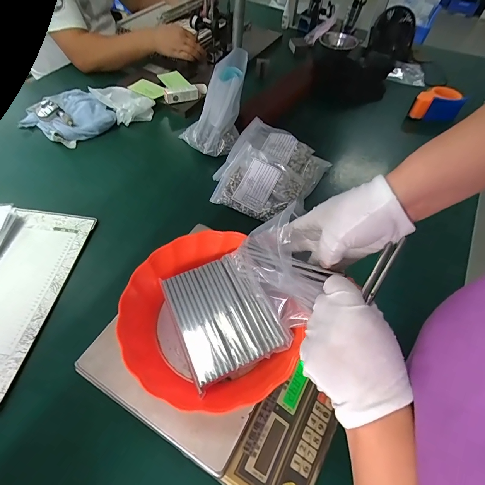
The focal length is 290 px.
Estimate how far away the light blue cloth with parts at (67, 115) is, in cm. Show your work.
Edge pixels: (18, 123), (116, 123)
Real size: about 25.1 cm
Size in pixels = 116 - 18 = 98 px
Distance from the camera = focal length * real size / size in pixels = 290 * 25.1 / 98 = 74.3 cm
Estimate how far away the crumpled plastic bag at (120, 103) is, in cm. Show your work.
Edge pixels: (88, 87), (154, 105)
Real size: about 18.7 cm
Size in pixels = sqrt((154 - 88)^2 + (105 - 87)^2) = 68 px
Distance from the camera = focal length * real size / size in pixels = 290 * 18.7 / 68 = 79.8 cm
